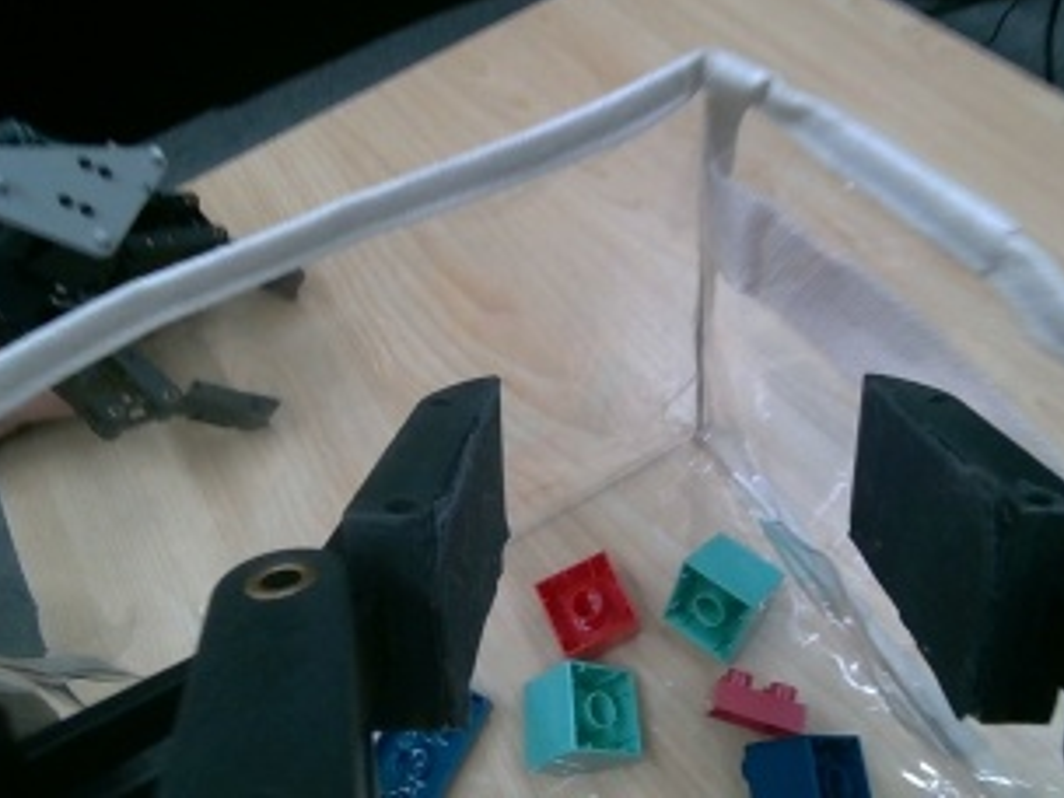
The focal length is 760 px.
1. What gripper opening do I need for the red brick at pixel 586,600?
approximately 30 mm
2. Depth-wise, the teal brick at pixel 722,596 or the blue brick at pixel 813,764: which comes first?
the blue brick
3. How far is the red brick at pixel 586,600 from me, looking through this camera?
approximately 299 mm
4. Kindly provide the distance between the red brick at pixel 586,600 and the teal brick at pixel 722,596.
approximately 53 mm
